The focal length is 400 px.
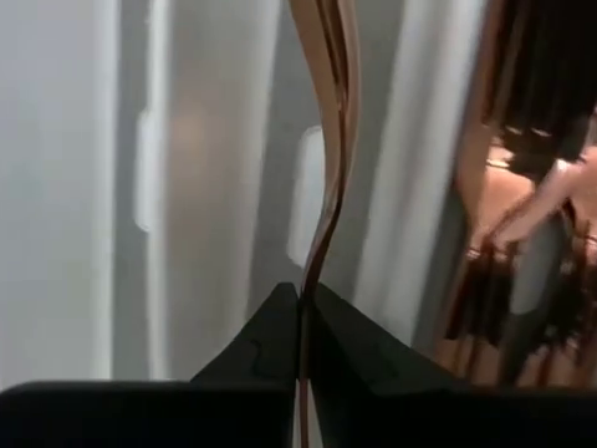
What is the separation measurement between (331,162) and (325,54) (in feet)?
0.09

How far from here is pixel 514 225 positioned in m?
0.09

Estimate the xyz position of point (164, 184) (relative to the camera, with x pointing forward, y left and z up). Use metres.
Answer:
(0.135, 0.046, 0.014)

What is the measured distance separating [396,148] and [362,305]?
0.04 m

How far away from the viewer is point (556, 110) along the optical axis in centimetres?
8.8

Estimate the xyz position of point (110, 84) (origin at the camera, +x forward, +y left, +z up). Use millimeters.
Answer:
(133, 65, 49)

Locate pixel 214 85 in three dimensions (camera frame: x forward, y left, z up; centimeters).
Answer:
(12.2, 2.6, 4.3)

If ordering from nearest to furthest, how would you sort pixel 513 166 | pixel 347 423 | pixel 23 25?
pixel 347 423 < pixel 513 166 < pixel 23 25

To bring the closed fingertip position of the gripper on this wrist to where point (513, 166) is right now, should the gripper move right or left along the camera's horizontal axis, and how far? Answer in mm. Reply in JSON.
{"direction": "right", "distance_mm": 46}

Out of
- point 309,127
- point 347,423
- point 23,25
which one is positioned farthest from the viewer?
point 23,25

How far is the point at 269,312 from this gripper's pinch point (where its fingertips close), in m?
0.03

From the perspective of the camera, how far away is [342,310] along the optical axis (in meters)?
0.09

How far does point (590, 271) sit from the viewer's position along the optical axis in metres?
0.09

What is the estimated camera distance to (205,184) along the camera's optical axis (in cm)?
13.0

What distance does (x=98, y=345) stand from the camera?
0.510 ft

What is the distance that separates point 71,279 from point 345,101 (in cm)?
12.6

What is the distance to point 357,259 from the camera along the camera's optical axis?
0.11m

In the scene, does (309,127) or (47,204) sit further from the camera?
(47,204)

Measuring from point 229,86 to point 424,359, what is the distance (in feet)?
0.30

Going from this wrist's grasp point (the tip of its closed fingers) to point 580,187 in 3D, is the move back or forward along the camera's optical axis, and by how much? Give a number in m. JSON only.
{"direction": "back", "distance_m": 0.020}

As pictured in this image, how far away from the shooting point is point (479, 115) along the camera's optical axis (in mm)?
92

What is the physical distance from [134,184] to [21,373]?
109mm

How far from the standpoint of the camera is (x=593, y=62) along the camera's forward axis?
0.280ft

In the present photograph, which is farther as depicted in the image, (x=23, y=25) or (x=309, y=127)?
(x=23, y=25)

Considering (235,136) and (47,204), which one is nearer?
(235,136)

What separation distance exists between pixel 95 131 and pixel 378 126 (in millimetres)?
100

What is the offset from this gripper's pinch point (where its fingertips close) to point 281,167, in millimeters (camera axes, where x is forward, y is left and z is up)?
(10, 6, 36)
